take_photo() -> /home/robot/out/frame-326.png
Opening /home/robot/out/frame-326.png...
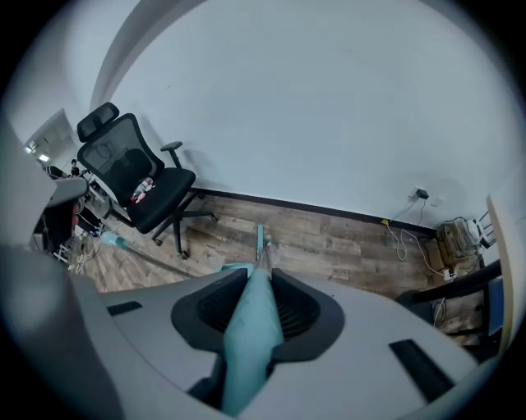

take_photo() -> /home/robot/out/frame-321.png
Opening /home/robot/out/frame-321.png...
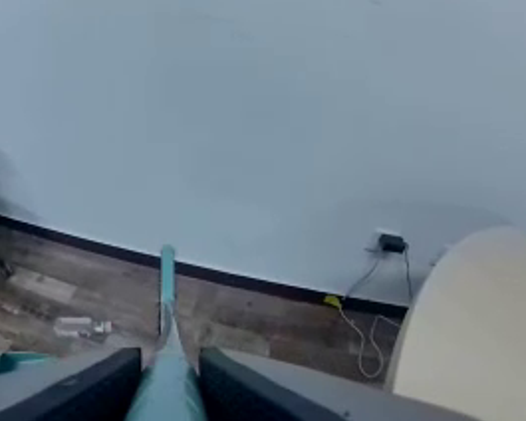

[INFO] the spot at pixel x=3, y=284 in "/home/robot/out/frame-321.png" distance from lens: 94 centimeters.
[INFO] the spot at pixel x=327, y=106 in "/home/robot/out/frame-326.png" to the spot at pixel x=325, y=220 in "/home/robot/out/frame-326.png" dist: 75 centimeters.
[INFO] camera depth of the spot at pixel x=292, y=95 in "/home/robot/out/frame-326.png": 41 centimeters.
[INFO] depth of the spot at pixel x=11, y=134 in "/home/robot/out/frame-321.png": 85 centimeters.
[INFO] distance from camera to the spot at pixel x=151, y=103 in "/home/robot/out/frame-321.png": 77 centimeters.
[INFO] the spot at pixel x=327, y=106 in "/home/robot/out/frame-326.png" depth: 39 centimeters.
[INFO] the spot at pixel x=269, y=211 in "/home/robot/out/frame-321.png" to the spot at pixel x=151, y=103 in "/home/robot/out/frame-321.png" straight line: 49 centimeters.
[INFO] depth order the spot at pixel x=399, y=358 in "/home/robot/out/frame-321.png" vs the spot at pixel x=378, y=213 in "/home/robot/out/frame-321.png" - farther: The spot at pixel x=378, y=213 in "/home/robot/out/frame-321.png".
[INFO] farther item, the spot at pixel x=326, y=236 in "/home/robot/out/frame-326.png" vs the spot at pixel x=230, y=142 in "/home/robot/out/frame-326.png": The spot at pixel x=326, y=236 in "/home/robot/out/frame-326.png".
